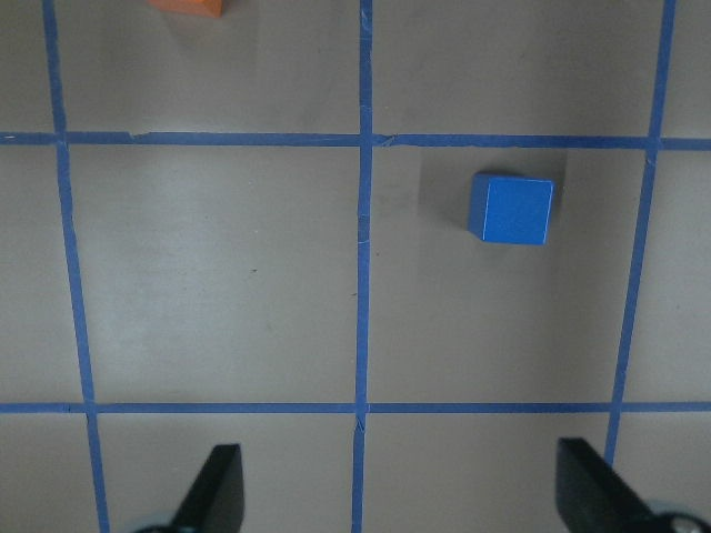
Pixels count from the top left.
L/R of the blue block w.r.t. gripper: right
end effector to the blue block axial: 0.238 m
